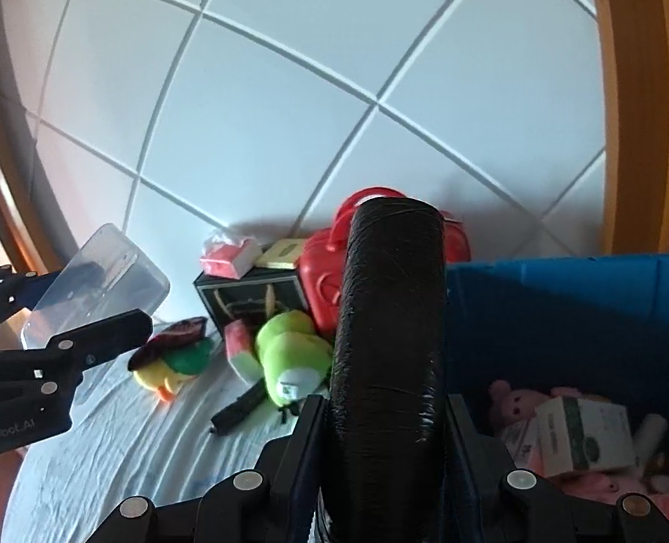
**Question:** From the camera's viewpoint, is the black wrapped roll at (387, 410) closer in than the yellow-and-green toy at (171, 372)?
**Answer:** yes

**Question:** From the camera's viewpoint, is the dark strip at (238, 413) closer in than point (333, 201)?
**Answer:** yes

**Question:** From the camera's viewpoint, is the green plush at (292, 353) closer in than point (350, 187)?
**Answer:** yes

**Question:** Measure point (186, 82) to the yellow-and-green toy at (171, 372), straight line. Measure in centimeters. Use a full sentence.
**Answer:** The vector from point (186, 82) to the yellow-and-green toy at (171, 372) has a length of 63.2cm.

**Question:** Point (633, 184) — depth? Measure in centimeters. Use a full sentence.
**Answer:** Relative to the camera, point (633, 184) sits at a depth of 56.1cm.

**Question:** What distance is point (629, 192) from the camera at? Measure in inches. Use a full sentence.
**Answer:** From the viewpoint of this photo, point (629, 192) is 22.5in away.

